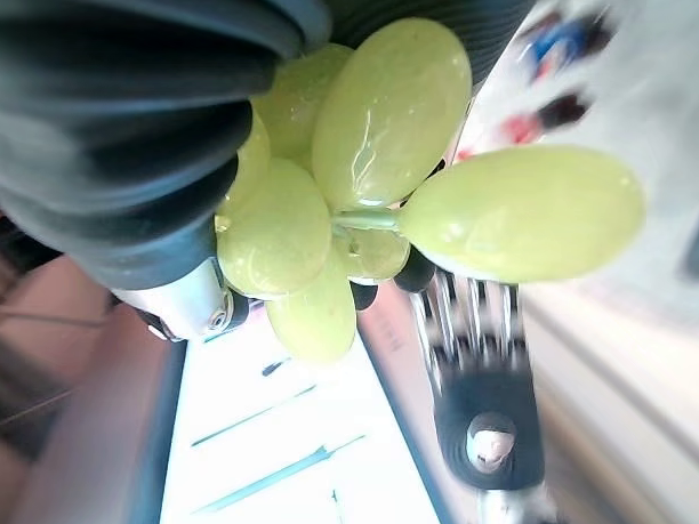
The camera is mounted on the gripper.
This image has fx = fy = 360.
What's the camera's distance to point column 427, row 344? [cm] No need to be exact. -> 26 cm
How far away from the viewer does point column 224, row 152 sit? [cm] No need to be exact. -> 6 cm
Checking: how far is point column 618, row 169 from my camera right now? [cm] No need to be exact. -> 7 cm
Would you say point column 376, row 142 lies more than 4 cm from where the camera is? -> yes
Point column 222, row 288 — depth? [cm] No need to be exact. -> 9 cm
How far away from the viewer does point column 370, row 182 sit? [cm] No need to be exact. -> 8 cm
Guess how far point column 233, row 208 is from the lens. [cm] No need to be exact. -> 8 cm
